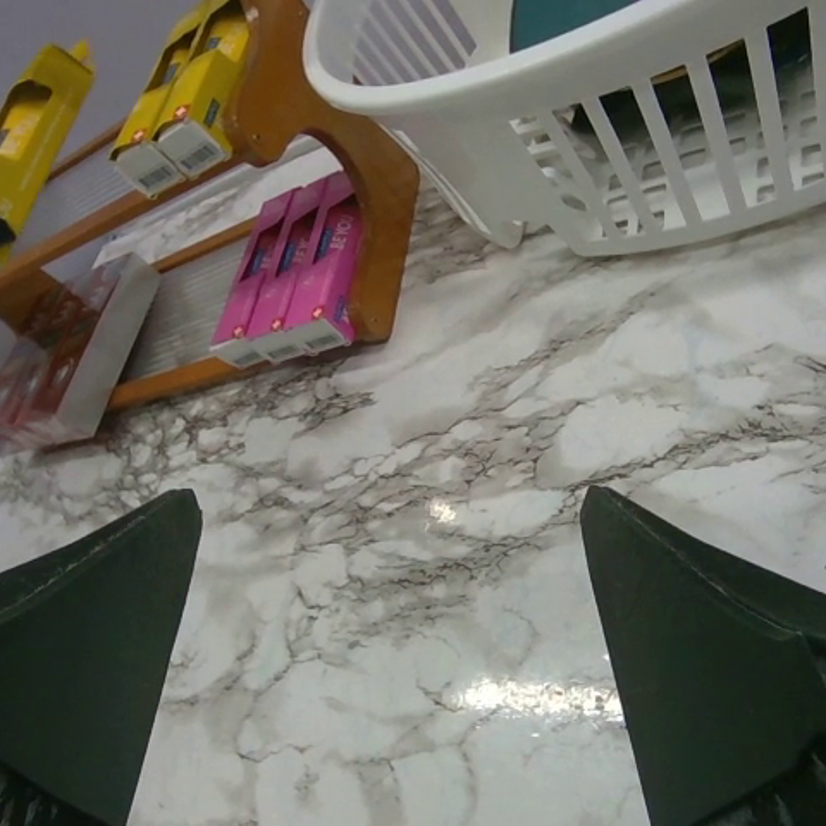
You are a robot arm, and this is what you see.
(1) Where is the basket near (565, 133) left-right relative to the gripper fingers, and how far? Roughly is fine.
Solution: 8 centimeters right
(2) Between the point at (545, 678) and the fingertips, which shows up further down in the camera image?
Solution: the point at (545, 678)
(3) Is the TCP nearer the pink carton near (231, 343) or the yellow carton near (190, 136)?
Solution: the yellow carton
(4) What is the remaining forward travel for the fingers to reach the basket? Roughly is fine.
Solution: 22 centimeters
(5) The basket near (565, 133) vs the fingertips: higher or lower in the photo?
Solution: higher
